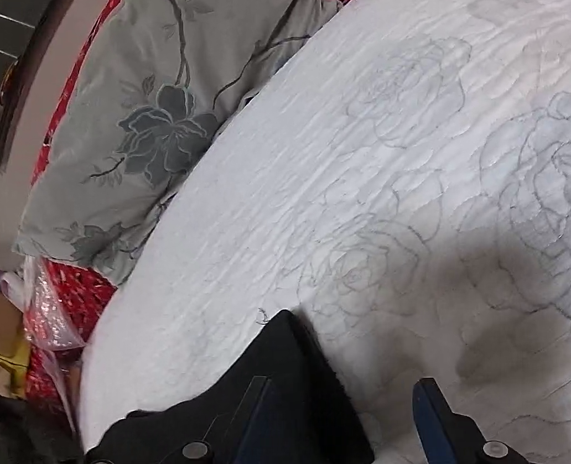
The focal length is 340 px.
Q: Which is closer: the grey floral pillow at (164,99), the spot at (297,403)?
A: spot at (297,403)
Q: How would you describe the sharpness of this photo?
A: Slightly soft, low detail
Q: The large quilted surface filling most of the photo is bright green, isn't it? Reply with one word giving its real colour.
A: White
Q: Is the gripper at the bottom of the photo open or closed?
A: It looks open, with a gap between its fingers.
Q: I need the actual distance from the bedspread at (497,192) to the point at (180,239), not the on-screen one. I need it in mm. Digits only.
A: 349
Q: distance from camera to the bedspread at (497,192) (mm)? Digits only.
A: 130
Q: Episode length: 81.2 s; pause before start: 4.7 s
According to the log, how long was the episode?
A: 81.2 s
